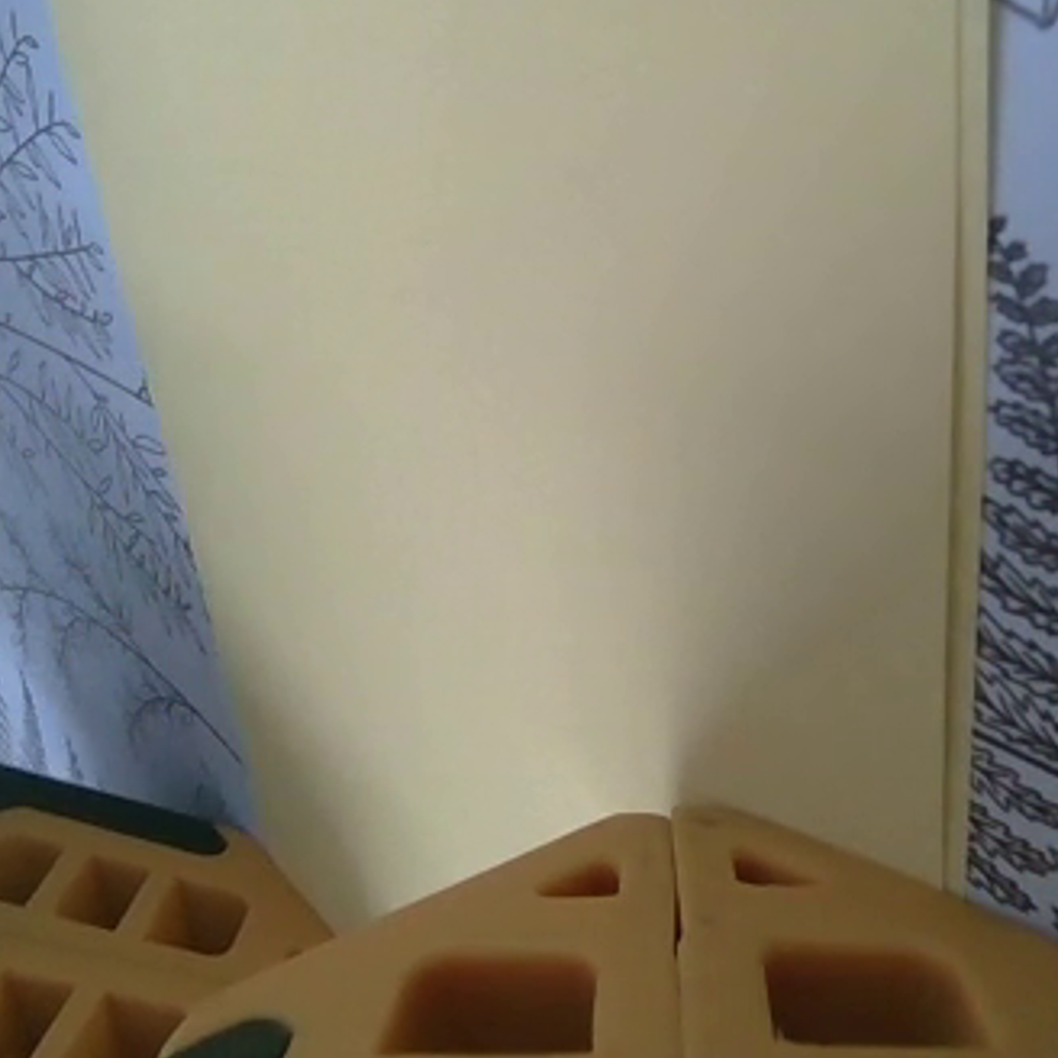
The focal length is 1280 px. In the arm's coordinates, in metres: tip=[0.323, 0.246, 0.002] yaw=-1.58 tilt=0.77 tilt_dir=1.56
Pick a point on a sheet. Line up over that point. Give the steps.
Sheet: at (520, 224)
Going straight down, the gripper lands at: (696, 867)
Error right in the picture: about -0.016 m
Error up in the picture: about 0.046 m
Picture right, in the arm's axes = (cos(yaw), sin(yaw)) = (cos(-1.58), sin(-1.58)) = (-0.009, -1.000)
Picture up, in the arm's axes = (-sin(yaw), cos(yaw)) = (1.000, -0.009)
Move = error right * picture right + error up * picture up = -0.016 * (-0.009, -1.000) + 0.046 * (1.000, -0.009) = (0.046, 0.016) m
New position = tip + move = (0.323, 0.246) + (0.046, 0.016) = (0.369, 0.262) m
Distance to move = sqrt(0.046^2 + 0.016^2) = 0.049 m
Lined up before the move (within 0.02 m)? 0.049 >= 0.02, so no
